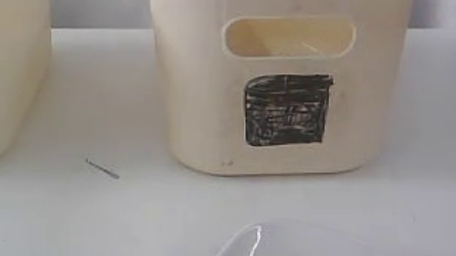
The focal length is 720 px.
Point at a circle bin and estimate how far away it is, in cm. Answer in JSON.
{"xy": [279, 43], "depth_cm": 51.3}
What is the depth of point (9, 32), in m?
0.479
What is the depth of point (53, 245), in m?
0.415
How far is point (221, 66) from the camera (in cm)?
41.4
